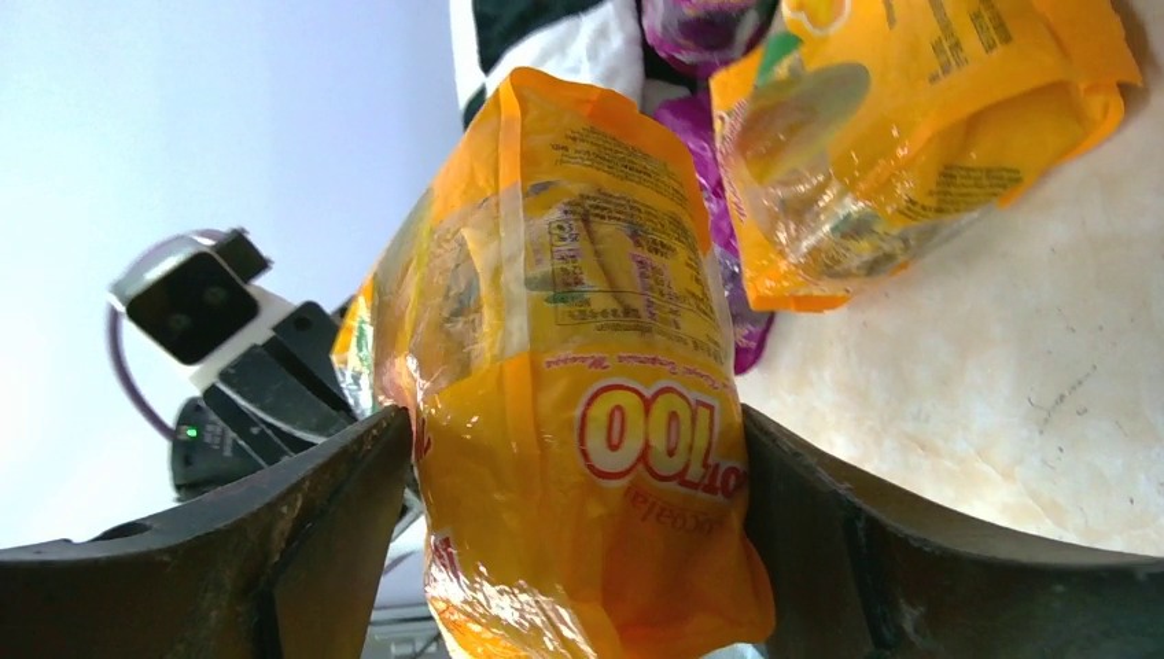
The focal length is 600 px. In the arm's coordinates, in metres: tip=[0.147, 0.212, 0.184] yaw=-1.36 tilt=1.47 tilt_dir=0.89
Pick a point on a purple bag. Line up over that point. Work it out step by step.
Purple bag: pixel (685, 113)
Where the gripper would land: (1139, 405)
Offset right in the picture ≈ -0.227 m
Offset up in the picture ≈ 0.171 m
Picture right, in the arm's axes = (cos(yaw), sin(yaw)) = (cos(-1.36), sin(-1.36)) = (0.209, -0.978)
Picture up, in the arm's axes = (-sin(yaw), cos(yaw)) = (0.978, 0.209)
Move = offset right × picture right + offset up × picture up = -0.227 × (0.209, -0.978) + 0.171 × (0.978, 0.209) = (0.120, 0.258) m
Goal = tip + move = (0.147, 0.212) + (0.120, 0.258) = (0.267, 0.470) m
Length of the move = √(0.120² + 0.258²) = 0.285 m
Lined up to begin with (within 0.02 m)? 0.285 ≥ 0.02, so no
